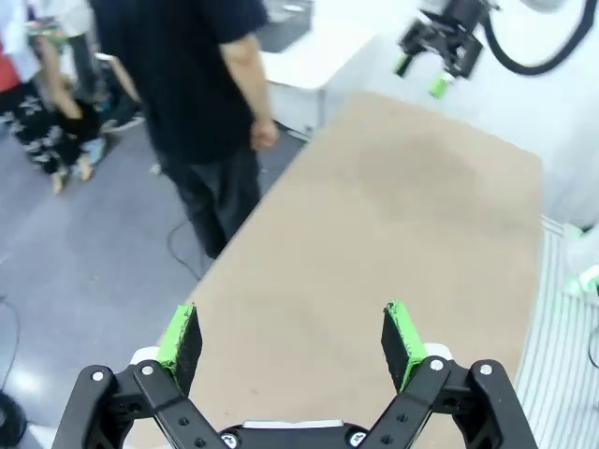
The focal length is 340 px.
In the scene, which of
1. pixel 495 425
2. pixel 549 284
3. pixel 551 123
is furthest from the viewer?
pixel 551 123

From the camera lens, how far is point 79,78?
4.600ft

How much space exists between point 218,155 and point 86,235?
1182mm

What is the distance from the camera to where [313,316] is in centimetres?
55.4

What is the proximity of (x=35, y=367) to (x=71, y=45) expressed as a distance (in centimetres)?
159.6

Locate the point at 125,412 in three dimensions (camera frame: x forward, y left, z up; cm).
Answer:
(8.7, 5.5, -5.8)

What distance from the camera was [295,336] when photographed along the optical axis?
0.54 meters

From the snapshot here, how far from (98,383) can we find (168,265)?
1.47m

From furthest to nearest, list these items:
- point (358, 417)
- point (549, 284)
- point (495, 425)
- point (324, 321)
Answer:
point (549, 284) → point (324, 321) → point (358, 417) → point (495, 425)

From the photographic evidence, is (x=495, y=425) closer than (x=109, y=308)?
Yes

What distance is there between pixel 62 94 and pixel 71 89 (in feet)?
0.25

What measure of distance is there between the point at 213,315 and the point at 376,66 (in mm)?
1194

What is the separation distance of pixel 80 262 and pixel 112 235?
8.81 inches

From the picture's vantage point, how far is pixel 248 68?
0.65m

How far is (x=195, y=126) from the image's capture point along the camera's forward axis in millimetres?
757

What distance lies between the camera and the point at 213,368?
51.0 cm

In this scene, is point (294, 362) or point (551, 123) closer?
point (294, 362)

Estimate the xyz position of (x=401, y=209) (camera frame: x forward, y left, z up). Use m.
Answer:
(0.666, -0.208, 0.041)

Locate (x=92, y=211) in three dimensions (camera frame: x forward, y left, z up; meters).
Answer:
(1.638, 1.146, 0.096)

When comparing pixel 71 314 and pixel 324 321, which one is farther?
pixel 71 314

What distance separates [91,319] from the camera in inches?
51.49

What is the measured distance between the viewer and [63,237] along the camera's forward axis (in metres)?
1.56

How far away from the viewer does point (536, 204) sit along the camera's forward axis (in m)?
0.66
